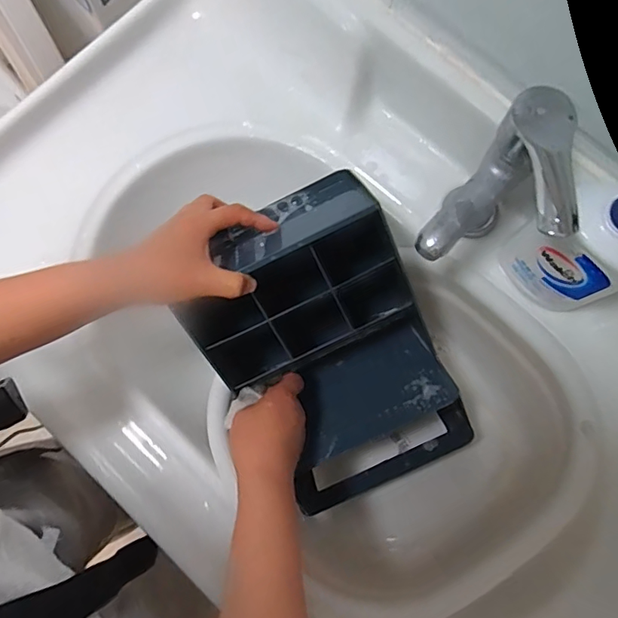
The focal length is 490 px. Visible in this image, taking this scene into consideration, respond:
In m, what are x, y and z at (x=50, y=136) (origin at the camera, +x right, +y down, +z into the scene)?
(-0.263, -0.176, 0.498)

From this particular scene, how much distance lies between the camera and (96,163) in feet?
1.673

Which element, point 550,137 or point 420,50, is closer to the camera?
point 550,137

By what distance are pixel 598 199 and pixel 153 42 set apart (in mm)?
460

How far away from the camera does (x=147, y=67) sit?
0.519 m

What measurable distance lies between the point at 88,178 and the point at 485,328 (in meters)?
0.439

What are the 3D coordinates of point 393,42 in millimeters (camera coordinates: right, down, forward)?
(82, -258, 473)

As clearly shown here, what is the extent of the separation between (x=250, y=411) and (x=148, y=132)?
32.0 cm

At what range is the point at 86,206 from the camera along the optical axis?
50.6cm

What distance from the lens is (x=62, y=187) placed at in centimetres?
50.1

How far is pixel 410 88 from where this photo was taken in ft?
1.593

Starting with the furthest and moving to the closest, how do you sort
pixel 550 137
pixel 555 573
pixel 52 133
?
pixel 52 133
pixel 555 573
pixel 550 137

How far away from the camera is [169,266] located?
1.152 feet

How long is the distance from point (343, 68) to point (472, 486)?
1.443 ft

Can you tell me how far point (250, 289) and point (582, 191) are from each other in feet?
0.897

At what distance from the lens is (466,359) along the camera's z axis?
20.86 inches

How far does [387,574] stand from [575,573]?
0.566ft

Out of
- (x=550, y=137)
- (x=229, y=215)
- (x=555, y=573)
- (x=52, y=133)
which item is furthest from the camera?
(x=52, y=133)

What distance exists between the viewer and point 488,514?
1.469 ft

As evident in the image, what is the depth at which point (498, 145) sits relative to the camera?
14.77 inches

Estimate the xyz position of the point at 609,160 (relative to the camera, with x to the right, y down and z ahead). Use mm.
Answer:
(256, -127, 416)
